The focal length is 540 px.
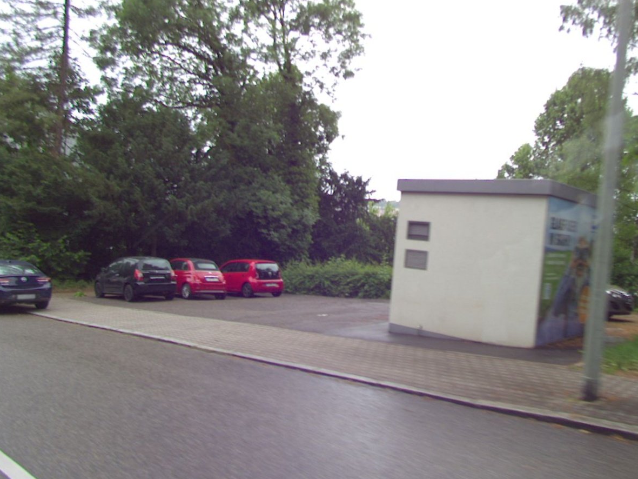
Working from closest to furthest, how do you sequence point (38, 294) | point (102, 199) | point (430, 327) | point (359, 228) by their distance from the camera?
1. point (430, 327)
2. point (38, 294)
3. point (102, 199)
4. point (359, 228)

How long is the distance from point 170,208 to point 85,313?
25.1 ft

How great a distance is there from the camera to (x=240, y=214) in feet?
84.2

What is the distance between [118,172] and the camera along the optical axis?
2282 centimetres

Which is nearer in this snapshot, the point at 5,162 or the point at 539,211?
the point at 539,211

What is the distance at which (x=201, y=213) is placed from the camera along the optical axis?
2280 centimetres

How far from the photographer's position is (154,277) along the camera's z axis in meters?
18.3

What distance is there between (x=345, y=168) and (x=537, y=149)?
1720 cm

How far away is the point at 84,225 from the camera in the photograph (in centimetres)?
2311

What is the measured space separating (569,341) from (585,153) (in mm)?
17315

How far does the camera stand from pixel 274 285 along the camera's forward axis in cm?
2104

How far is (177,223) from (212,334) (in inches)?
510

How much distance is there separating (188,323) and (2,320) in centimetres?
495

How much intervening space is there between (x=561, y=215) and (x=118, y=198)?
1889cm

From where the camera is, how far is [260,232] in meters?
30.8

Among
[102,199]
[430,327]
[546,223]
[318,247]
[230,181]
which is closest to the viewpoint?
[546,223]

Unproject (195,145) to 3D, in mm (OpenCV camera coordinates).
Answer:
(-5443, -4063, 24338)

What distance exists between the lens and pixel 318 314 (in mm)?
14838

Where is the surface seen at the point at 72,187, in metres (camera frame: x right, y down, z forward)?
(-10.30, -2.10, 23.17)

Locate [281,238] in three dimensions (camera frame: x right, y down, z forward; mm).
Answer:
(-1918, -44, 28108)

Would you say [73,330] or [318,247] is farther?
[318,247]

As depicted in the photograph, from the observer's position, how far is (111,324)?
13026 mm
